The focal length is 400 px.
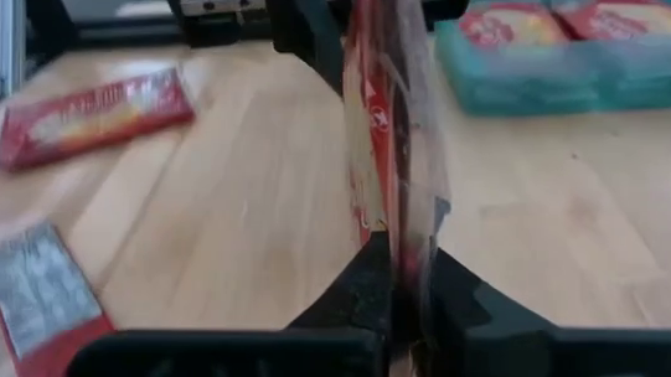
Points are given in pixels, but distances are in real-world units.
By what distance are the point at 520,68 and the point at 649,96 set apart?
0.118 metres

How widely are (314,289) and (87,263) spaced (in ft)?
0.485

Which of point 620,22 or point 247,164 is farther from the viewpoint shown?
point 620,22

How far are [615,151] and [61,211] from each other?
0.417 metres

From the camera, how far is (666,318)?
0.200 metres

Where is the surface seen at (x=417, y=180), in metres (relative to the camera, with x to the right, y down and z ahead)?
(0.018, -0.002, 0.088)

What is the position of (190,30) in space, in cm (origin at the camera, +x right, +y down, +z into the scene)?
(-8.6, -9.4, 23.7)

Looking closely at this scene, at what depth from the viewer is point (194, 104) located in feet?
1.308

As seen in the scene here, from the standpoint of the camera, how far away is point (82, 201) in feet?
0.998

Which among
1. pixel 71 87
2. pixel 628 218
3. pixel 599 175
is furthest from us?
pixel 71 87

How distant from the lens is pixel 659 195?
26.1 centimetres

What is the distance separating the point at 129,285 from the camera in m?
0.244

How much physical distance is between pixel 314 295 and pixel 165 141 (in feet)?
0.695

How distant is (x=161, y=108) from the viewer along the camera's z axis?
375mm

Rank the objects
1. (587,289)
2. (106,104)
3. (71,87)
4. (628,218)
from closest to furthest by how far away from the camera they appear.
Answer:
1. (587,289)
2. (628,218)
3. (106,104)
4. (71,87)

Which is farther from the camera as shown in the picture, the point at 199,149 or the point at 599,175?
the point at 199,149

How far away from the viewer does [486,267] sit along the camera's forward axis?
0.761ft

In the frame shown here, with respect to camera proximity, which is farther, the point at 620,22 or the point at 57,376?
the point at 620,22

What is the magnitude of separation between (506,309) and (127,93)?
0.423 m

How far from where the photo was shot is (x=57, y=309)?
0.223 metres

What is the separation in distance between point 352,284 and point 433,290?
1.5 cm

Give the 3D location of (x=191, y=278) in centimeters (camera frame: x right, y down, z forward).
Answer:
(-8.6, 5.4, 24.4)

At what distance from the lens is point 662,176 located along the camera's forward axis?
27.3cm
